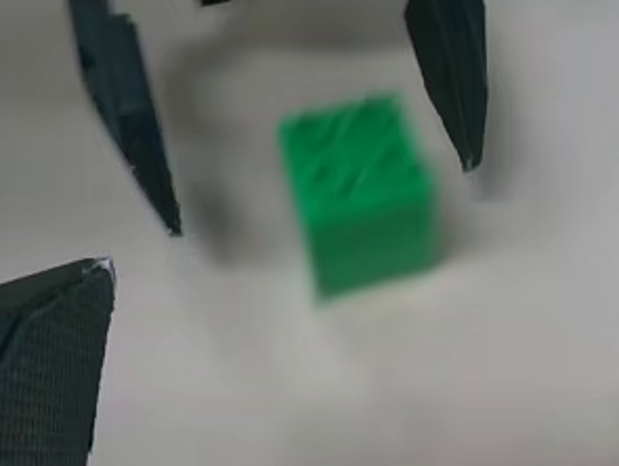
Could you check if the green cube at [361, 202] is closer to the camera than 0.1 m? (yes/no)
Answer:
No
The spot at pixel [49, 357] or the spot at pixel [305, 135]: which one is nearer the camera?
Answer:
The spot at pixel [49, 357] is the nearer one.
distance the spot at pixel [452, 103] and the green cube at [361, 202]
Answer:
Roughly 0.05 m.
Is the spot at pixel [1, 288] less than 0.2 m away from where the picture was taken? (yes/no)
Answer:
Yes
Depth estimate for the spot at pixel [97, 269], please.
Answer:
It's roughly 0.10 m from the lens.
